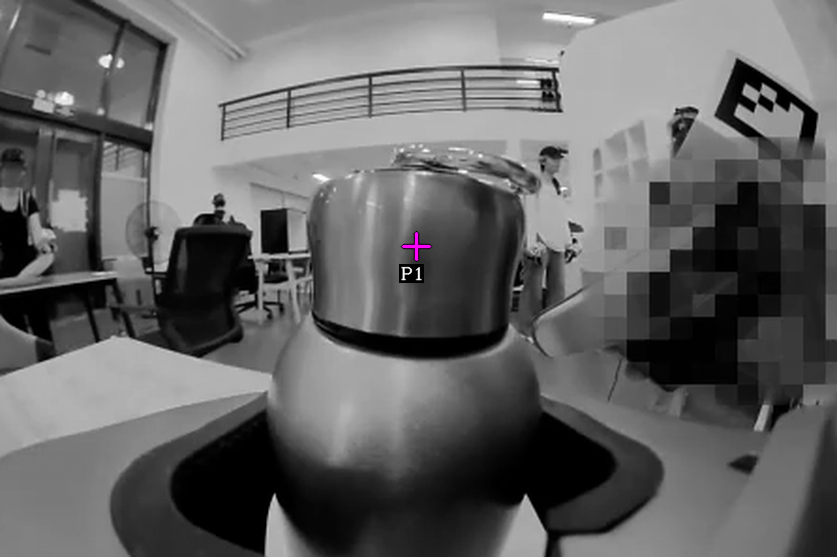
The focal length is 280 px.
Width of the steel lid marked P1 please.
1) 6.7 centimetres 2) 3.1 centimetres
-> 1
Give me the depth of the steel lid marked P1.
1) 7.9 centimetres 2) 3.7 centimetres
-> 1
